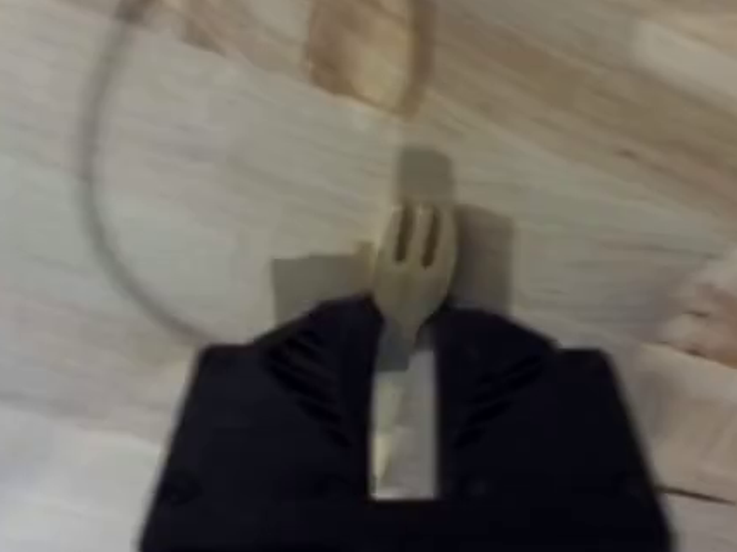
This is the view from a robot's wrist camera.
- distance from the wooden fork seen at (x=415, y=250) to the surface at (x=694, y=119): 9.1 cm.
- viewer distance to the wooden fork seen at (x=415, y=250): 19.8 cm.
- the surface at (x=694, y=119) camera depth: 17.9 cm.
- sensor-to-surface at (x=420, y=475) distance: 24.2 cm.
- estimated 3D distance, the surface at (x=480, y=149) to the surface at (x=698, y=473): 16.3 cm.
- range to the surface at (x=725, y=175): 18.7 cm.
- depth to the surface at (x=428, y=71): 17.3 cm.
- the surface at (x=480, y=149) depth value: 18.3 cm.
